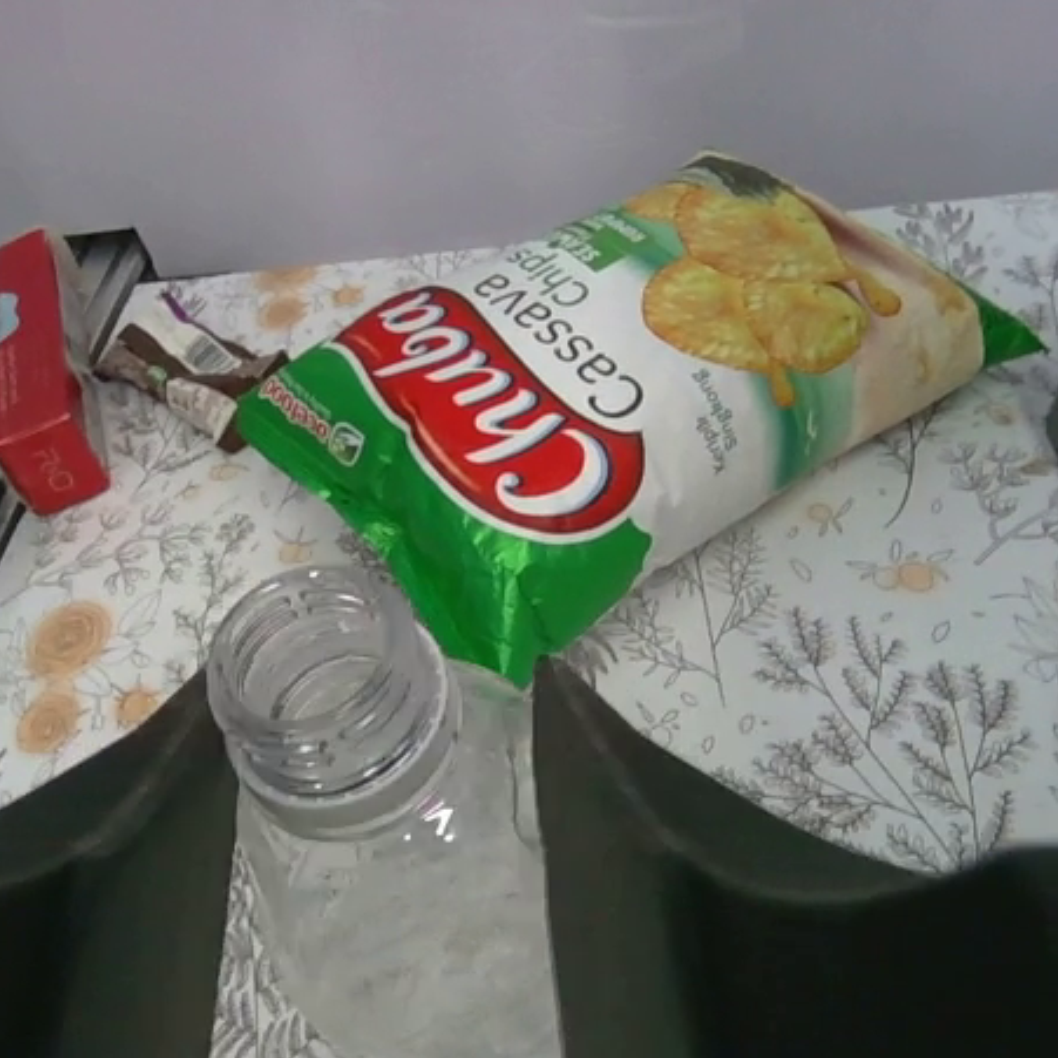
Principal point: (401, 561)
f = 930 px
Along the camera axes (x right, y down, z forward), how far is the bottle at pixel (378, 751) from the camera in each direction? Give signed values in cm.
(-0.3, 2.5, 11.9)
